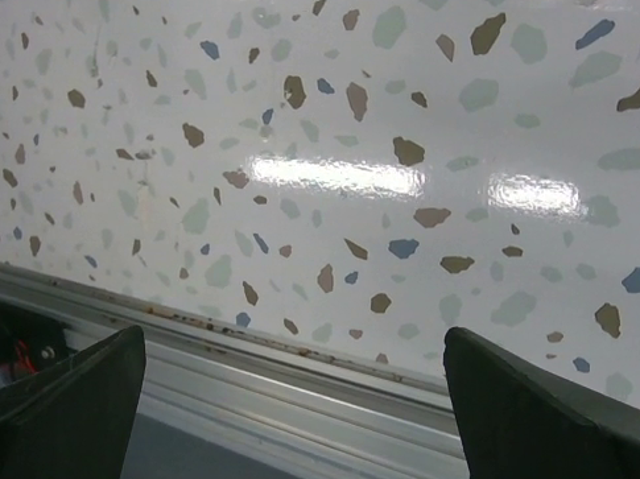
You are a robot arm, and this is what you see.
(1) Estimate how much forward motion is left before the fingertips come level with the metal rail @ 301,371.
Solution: Around 11 cm
